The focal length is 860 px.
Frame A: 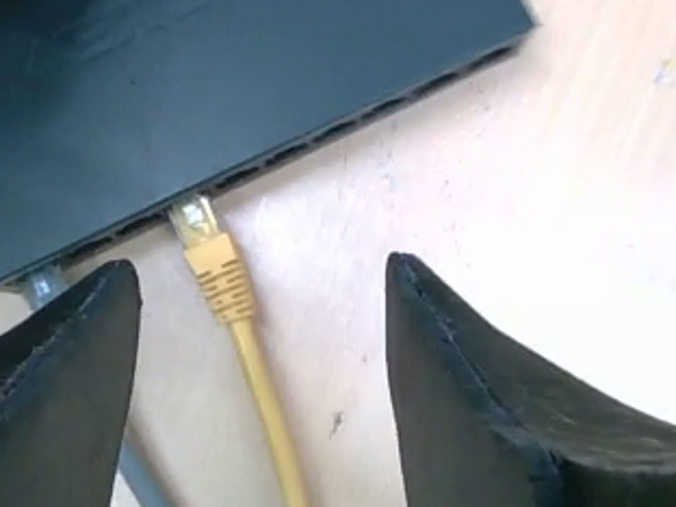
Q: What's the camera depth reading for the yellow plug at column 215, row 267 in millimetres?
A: 227
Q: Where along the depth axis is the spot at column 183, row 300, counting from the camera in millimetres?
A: 234
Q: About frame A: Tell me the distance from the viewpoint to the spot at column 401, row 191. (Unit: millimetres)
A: 237
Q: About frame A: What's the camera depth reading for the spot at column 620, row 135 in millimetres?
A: 239
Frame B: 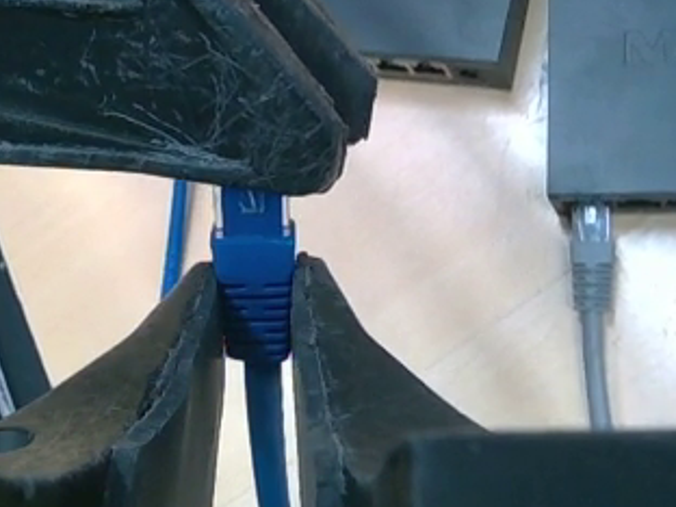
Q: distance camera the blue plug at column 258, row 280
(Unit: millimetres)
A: 135
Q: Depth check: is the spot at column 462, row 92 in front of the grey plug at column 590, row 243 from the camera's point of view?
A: No
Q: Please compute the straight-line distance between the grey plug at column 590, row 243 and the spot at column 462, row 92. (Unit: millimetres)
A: 79
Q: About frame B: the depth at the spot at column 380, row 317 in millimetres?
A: 309
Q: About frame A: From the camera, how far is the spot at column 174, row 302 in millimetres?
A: 234
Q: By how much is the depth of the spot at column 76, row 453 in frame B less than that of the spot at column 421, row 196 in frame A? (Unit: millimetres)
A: 167
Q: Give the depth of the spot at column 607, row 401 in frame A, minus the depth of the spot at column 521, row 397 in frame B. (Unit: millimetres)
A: -196
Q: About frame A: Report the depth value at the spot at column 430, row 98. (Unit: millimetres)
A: 240
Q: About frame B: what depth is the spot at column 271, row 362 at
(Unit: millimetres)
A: 142
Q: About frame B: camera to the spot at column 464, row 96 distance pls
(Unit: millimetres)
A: 316
